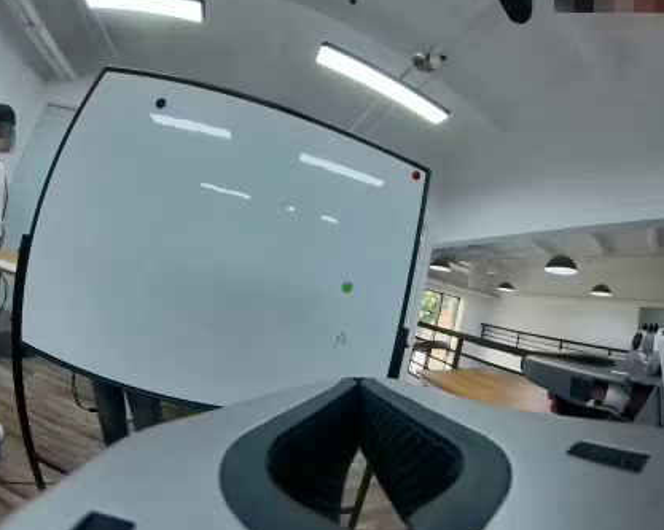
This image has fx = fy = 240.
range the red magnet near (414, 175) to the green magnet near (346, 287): 452 millimeters
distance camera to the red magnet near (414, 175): 766 millimeters
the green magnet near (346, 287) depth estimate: 694 millimeters
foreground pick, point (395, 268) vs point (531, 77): Point (395, 268)
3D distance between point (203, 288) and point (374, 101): 2901 millimeters
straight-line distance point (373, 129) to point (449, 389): 3112 millimeters
